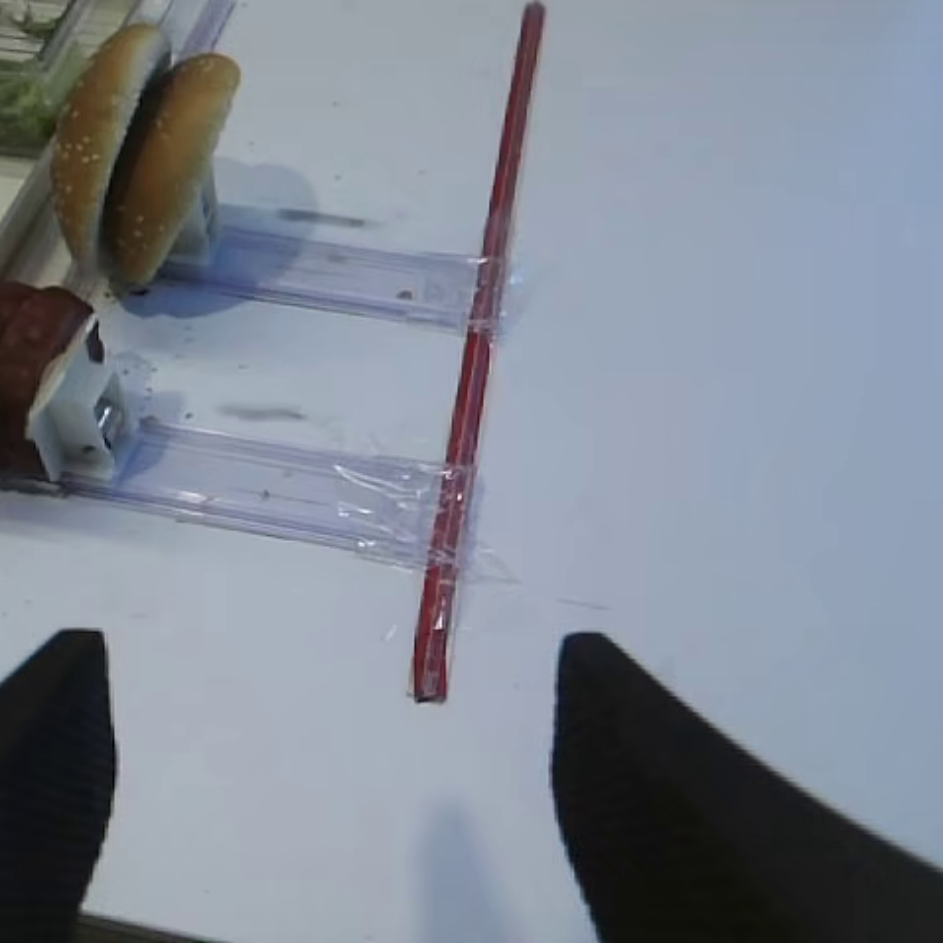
Give me the fingertip distance to the red rod at (x=433, y=646). 7.5 in.
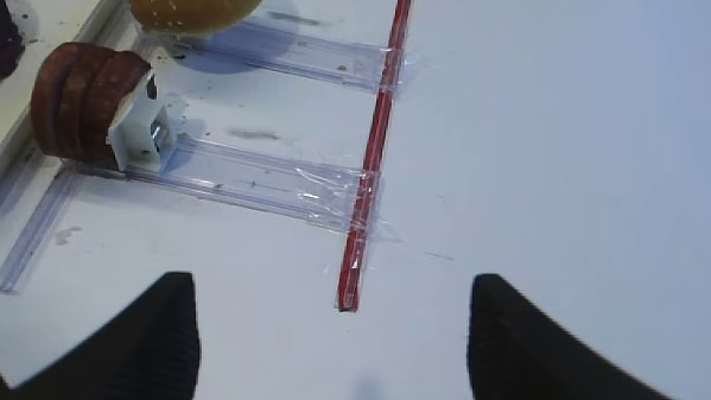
Give me the fingertip distance to the red rod at (x=348, y=293). 7.4 in.
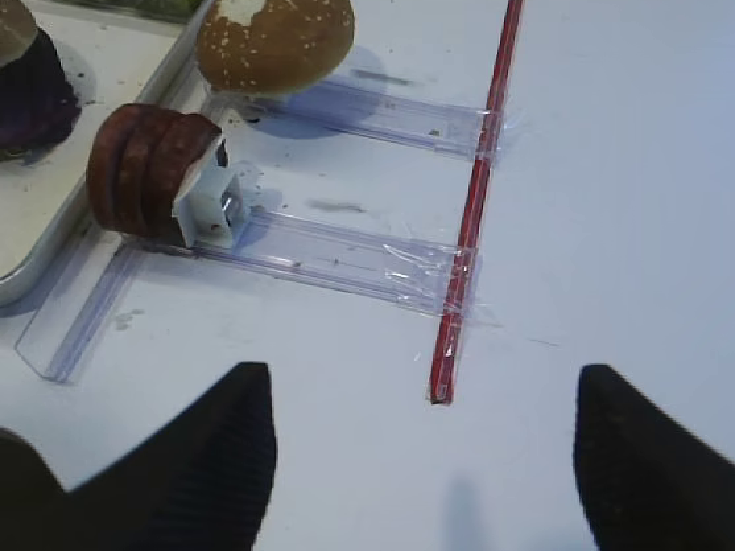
Give me the fingertip distance to the red rod at (x=446, y=346). 7.7 in.
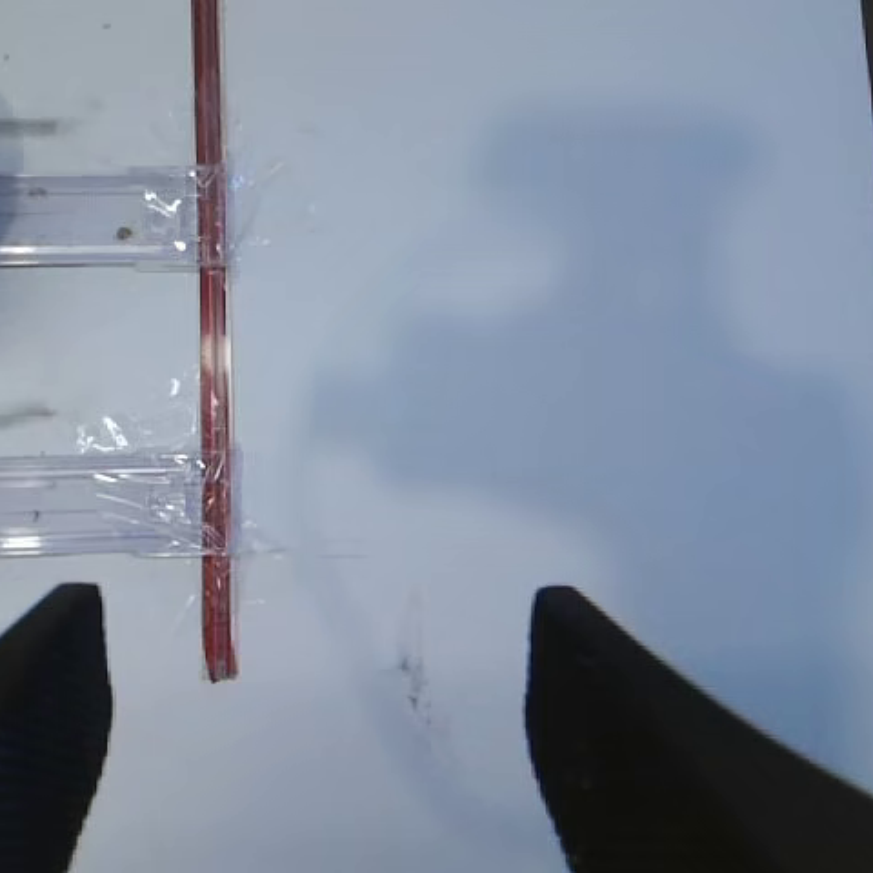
Give me the fingertip distance to the red rod at (x=202, y=104). 10.8 in.
